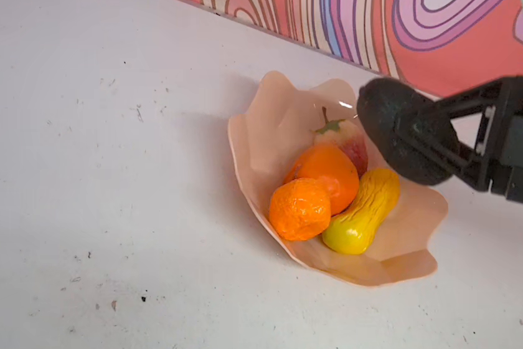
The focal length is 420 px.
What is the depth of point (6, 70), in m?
0.398
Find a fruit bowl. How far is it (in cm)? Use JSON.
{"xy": [273, 130], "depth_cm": 46.3}
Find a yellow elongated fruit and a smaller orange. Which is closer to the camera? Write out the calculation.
Yellow elongated fruit: at (348, 237), depth ≈ 41.8 cm
Smaller orange: at (298, 214), depth ≈ 37.5 cm
Comparison: 37.5 < 41.8
Closer to the camera: smaller orange
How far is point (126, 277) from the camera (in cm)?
34.9
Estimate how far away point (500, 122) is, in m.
0.263
